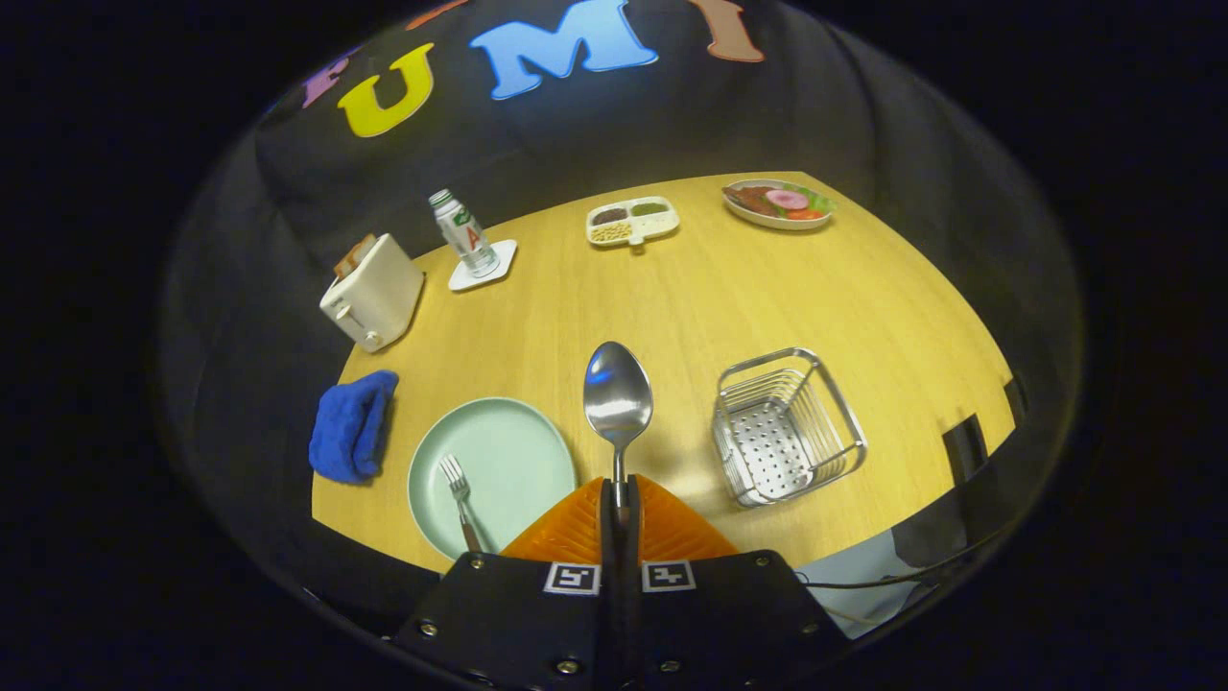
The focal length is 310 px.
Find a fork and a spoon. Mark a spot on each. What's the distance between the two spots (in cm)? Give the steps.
Fork: at (454, 473), depth: about 28.0 cm
Spoon: at (602, 382), depth: about 16.5 cm
Gap across the image: about 22.4 cm
Depth gap = 28.0 - 16.5 = 11.5 cm
Straight-line distance = sqrt(gap across the image^2 + depth gap^2) = sqrt(22.4^2 + 11.5^2) = 25.2 cm
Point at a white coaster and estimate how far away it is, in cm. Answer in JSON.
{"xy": [462, 281], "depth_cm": 52.8}
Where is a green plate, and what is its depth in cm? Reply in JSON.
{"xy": [501, 438], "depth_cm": 30.0}
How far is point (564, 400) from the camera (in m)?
0.329
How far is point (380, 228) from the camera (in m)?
0.579
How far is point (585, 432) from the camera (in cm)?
30.0
